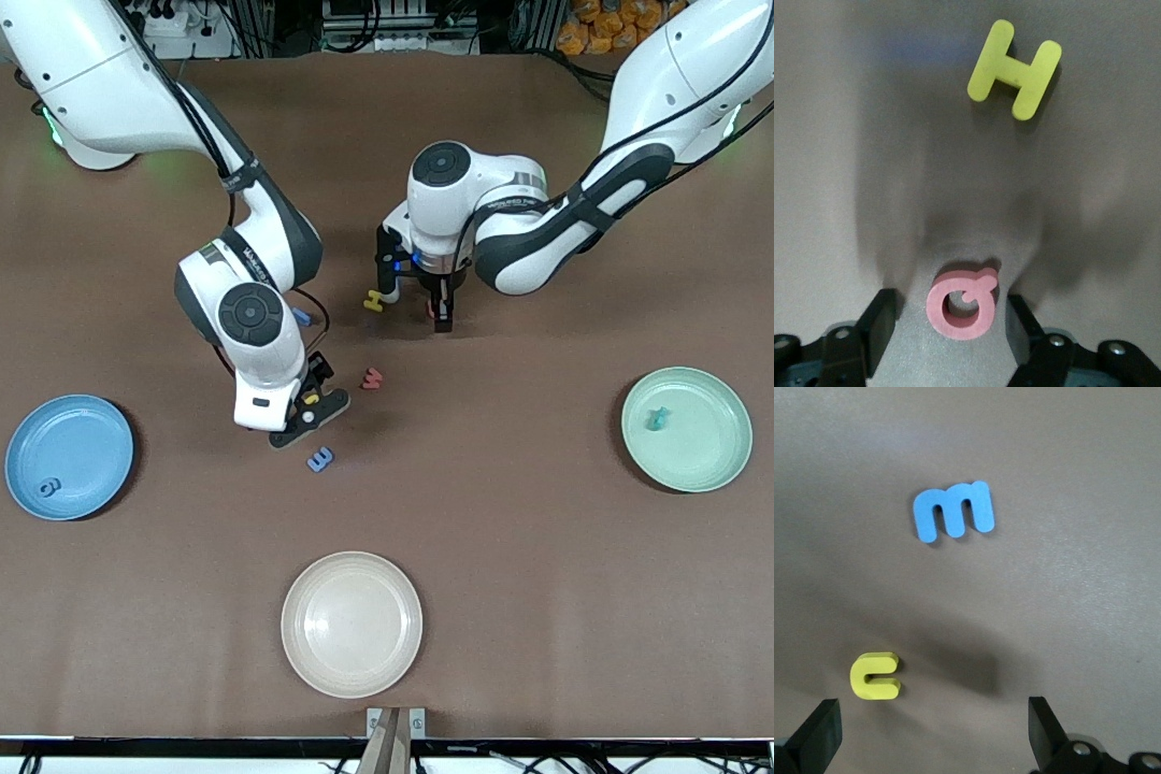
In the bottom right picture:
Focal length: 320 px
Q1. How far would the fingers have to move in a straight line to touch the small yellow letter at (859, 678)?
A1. Around 4.1 cm, I'd say.

